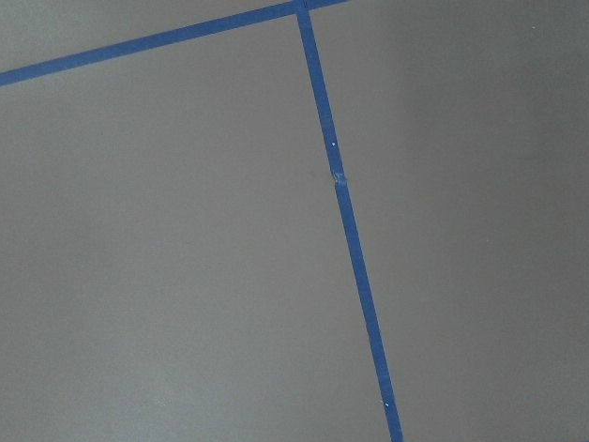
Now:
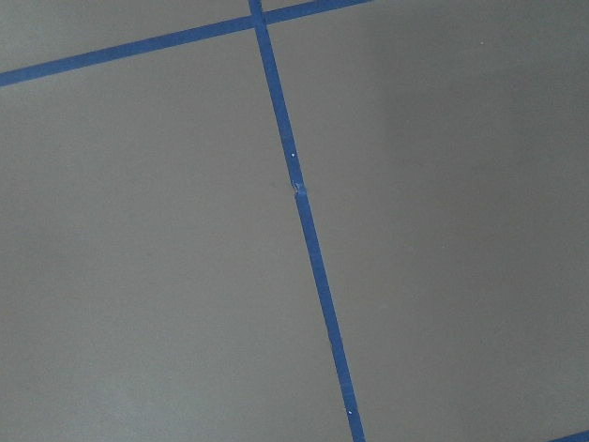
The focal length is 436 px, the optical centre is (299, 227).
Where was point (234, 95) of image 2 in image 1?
[274, 83]
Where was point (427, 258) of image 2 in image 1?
[469, 251]
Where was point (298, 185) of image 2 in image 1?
[338, 175]
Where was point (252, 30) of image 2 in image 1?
[294, 16]
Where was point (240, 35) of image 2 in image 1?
[282, 21]
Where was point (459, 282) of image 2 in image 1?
[502, 277]
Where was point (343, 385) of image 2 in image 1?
[381, 377]
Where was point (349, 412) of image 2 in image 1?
[386, 404]
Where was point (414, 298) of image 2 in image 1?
[455, 292]
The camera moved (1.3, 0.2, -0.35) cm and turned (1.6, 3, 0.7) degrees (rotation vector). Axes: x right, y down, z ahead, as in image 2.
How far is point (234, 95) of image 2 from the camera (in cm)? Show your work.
Same point in image 1: (274, 83)
Lens distortion: small
Without the rotation = (274, 83) rotated by (-1.6, -3, -0.7) degrees = (250, 96)
Disparity in x = 250 − 234 = 16 px
Pixels from centre = 250 − 299 = -49 px
Depth = (focal length × move right − pixels from centre × move ahead) / disparity = (436 × 1.3 − (-49) × (-0.35)) / 16 = (566.8 − 17.15) / 16 = 549.65 / 16 = 34.4 cm
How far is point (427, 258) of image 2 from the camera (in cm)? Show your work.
Same point in image 1: (469, 251)
Lens distortion: small
Without the rotation = (469, 251) rotated by (-1.6, -3, -0.7) degrees = (444, 261)
Disparity in x = 444 − 427 = 17 px
Pixels from centre = 444 − 299 = 145 px
Depth = (focal length × move right − pixels from centre × move ahead) / disparity = (436 × 1.3 − 145 × (-0.35)) / 17 = (566.8 − (-50.75)) / 17 = 617.55 / 17 = 36.3 cm
